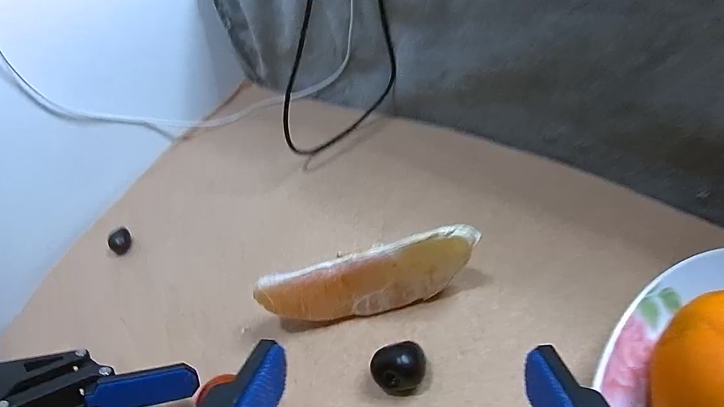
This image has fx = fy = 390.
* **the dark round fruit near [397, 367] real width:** 1.0 inches
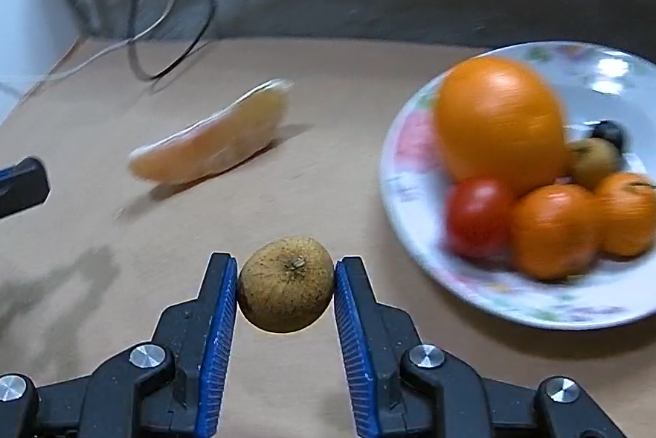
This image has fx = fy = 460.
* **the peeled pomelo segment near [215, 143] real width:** 1.4 inches
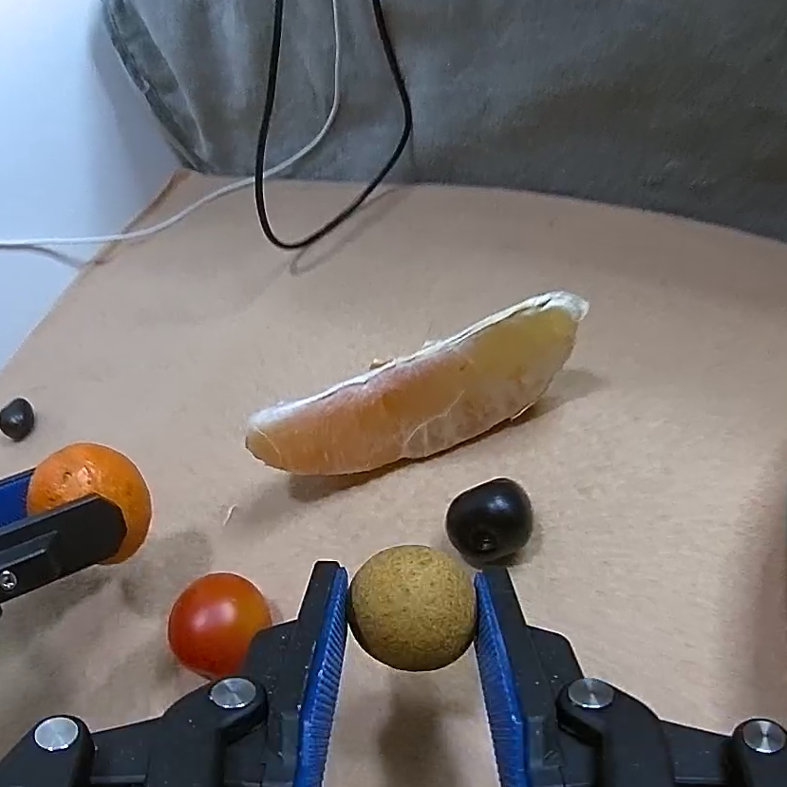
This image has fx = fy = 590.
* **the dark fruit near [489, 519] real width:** 0.9 inches
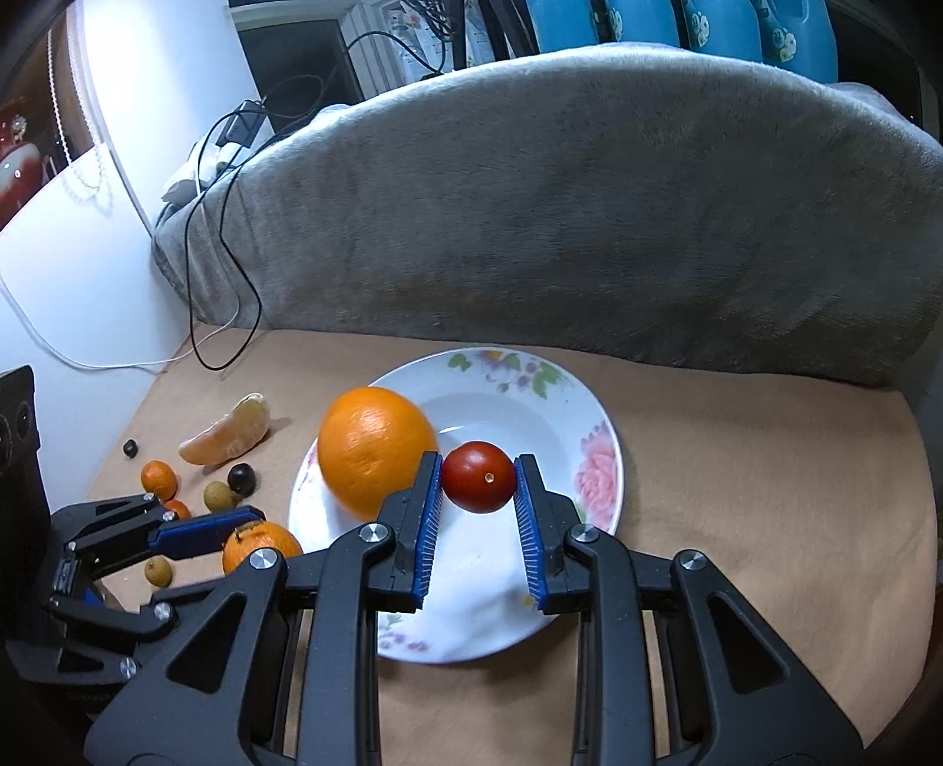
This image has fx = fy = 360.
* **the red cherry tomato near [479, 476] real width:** 0.9 inches
